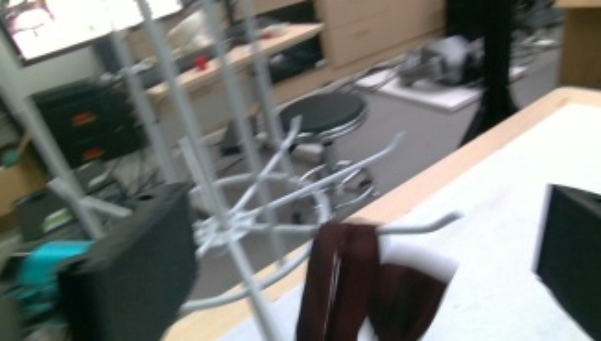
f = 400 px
Assess if the spot at (539,58) is at a larger distance from the camera than the spot at (246,24). True or false?
True

Find the real distance, not the image one, between the spot at (539,58) and the spot at (126,23). Use m. Just the number.
2.6

From where this photo was taken, how far away is the spot at (194,70), in m? Just the number.
1.4

For this image, determine the depth of the spot at (347,148). Use m. Just the number.
2.1

